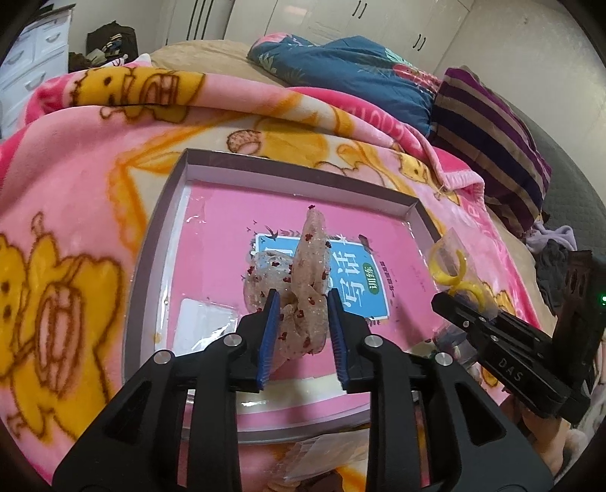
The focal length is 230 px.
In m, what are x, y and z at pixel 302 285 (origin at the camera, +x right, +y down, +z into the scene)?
(0.000, 0.024, 0.123)

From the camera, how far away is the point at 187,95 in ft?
0.815

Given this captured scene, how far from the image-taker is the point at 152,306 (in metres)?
0.129

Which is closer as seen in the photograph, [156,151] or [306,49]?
[156,151]

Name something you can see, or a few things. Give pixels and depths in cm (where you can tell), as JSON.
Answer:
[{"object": "pink teddy-bear blanket", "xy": [64, 212]}, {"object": "blue label", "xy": [364, 288], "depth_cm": 21.2}]

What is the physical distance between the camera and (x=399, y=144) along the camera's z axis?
0.466 meters

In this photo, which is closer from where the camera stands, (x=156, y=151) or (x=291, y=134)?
(x=156, y=151)

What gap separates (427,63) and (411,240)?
299.6cm

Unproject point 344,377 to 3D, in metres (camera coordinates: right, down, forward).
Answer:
(0.013, 0.044, 0.066)

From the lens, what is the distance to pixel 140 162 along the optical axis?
20.8 centimetres

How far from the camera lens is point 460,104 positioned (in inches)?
17.47

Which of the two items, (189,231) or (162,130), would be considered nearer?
(189,231)

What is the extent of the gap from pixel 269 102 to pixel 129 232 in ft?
0.887

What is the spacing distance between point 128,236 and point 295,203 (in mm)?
174

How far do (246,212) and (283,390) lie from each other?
161mm

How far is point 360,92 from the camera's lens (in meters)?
0.474

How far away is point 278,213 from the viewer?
23.6 centimetres

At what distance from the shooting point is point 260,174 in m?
0.234
